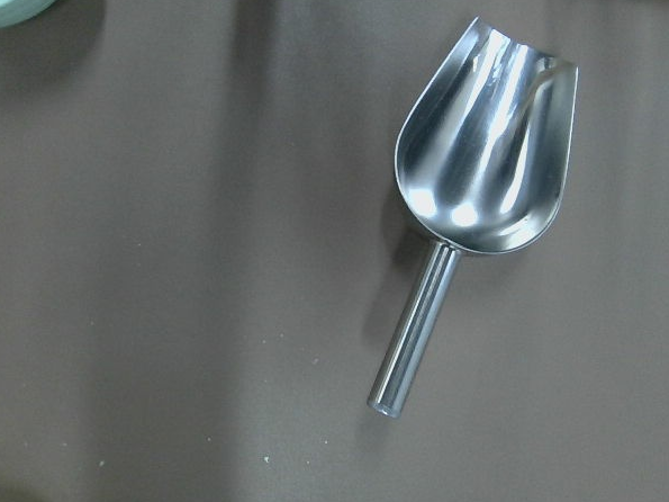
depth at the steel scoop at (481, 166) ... 300 mm
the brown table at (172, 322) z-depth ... 310 mm
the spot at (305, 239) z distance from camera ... 316 mm
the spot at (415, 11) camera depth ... 324 mm
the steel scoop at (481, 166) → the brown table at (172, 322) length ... 204 mm
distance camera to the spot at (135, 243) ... 309 mm
